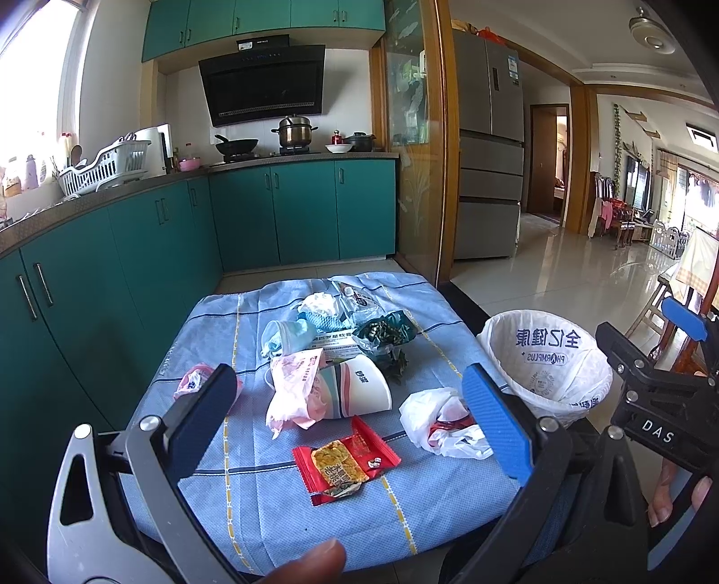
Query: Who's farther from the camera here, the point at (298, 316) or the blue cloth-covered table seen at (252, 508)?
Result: the point at (298, 316)
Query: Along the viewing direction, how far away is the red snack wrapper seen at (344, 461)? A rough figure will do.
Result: 0.23 m
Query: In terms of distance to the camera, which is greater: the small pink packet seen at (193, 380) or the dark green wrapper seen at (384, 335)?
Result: the dark green wrapper
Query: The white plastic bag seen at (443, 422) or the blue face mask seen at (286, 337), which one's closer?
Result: the white plastic bag
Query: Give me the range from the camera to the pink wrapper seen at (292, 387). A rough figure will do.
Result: 0.25 m
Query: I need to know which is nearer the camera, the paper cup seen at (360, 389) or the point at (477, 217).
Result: the paper cup seen at (360, 389)
